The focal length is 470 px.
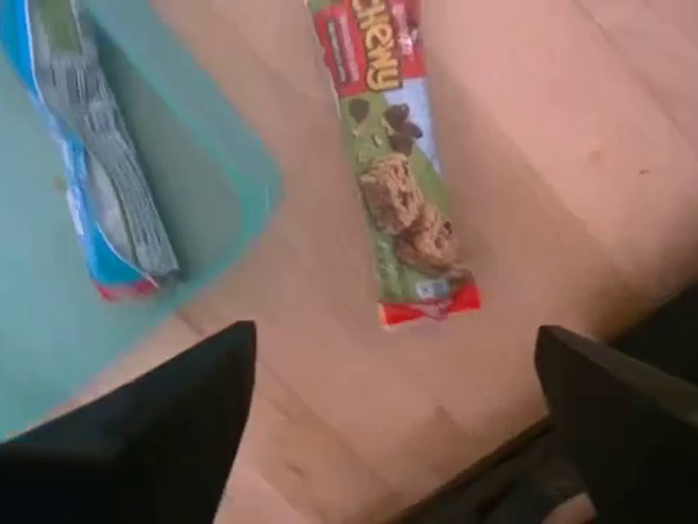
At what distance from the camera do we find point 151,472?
6.2 centimetres

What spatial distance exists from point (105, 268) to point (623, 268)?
204 mm

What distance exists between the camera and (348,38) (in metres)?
0.16

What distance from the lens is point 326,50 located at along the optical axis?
0.534ft

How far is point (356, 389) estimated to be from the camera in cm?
21.1

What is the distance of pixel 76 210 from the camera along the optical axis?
0.18 metres

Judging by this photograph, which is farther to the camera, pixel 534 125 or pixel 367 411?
pixel 367 411

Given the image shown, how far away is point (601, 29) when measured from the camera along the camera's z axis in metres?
0.16

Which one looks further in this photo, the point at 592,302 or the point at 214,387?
the point at 592,302

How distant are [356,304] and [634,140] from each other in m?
0.12

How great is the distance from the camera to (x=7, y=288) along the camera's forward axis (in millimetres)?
228

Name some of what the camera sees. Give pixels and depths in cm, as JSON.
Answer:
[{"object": "red-and-green wrapped bar", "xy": [397, 165], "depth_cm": 16.7}]

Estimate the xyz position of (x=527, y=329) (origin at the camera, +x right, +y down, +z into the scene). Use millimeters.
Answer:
(73, 28, 192)

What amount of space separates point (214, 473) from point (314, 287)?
0.12 metres

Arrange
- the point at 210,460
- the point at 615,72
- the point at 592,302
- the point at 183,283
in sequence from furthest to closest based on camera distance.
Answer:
the point at 183,283, the point at 592,302, the point at 615,72, the point at 210,460

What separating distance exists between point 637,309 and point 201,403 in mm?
174

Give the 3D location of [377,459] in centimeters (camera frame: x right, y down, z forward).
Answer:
(1.3, 9.2, 21.8)

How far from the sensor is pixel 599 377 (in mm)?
81
